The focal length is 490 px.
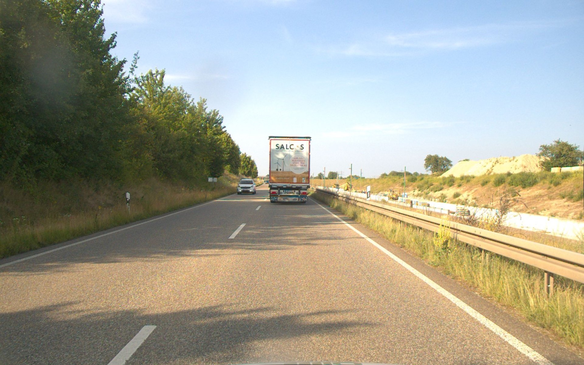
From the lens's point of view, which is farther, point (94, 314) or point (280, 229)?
point (280, 229)

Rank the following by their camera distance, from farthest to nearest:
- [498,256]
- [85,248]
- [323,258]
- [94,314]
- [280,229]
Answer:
1. [280,229]
2. [85,248]
3. [323,258]
4. [498,256]
5. [94,314]

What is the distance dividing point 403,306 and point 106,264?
219 inches

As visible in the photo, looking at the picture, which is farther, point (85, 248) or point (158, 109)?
point (158, 109)

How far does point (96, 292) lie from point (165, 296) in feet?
3.57

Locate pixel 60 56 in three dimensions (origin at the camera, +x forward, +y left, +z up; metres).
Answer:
(17.94, 8.61, 4.29)

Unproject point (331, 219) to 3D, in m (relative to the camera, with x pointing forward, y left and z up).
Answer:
(19.31, -1.39, -1.51)

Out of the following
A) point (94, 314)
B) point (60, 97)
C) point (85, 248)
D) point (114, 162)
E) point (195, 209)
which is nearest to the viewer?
point (94, 314)

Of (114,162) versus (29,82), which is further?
(114,162)

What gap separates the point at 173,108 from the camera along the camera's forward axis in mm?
46073

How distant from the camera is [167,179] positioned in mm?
41356

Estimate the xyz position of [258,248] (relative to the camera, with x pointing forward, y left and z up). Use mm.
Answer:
(11307, 870, -1503)

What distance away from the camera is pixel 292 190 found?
109 feet

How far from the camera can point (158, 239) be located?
13.0m

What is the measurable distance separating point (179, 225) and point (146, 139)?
67.7 ft

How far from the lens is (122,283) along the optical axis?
7324mm

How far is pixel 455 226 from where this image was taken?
9.41m

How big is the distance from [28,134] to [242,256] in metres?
11.9

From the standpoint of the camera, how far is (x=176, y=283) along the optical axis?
24.1 feet

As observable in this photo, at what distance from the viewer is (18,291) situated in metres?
6.79

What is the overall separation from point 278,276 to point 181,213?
1616 centimetres

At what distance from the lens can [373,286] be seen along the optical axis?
7.30 meters

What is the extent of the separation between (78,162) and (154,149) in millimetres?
16416
